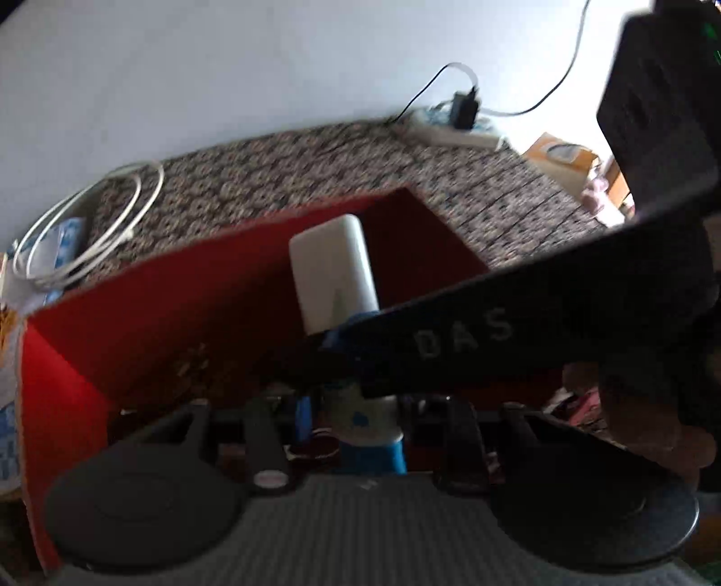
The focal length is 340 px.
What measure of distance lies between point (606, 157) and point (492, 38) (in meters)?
0.885

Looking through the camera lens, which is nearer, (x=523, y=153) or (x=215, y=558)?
(x=215, y=558)

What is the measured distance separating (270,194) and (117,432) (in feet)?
1.090

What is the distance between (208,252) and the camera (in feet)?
0.600

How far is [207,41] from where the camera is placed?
0.343m

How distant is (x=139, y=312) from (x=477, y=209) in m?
0.417

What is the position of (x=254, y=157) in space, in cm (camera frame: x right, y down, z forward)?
(-18.1, -21.9, 46.3)

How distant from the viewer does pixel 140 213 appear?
332mm

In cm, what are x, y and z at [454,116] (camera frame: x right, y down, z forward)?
(14.2, -31.8, 51.1)

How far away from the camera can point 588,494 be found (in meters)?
0.049

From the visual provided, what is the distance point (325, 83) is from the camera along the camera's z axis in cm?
48.8

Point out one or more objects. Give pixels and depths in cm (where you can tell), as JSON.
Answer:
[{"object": "coiled white cable", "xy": [86, 235]}, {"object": "power bank", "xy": [331, 275], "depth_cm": 12.2}]

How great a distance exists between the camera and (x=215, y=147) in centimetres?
47.9

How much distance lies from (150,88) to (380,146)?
15.53 inches

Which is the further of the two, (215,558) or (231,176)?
(231,176)

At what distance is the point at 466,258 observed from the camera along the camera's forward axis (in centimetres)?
20.4

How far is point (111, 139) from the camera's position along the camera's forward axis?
368mm

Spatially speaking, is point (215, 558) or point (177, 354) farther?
point (177, 354)
